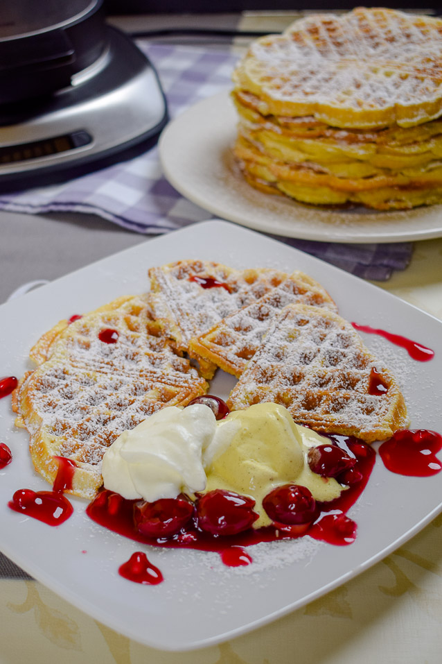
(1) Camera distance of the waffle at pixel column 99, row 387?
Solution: Approximately 37.8 centimeters
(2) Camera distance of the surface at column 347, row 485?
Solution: Approximately 33.1 centimeters
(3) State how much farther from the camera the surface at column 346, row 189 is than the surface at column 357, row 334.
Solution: Approximately 8.7 centimeters
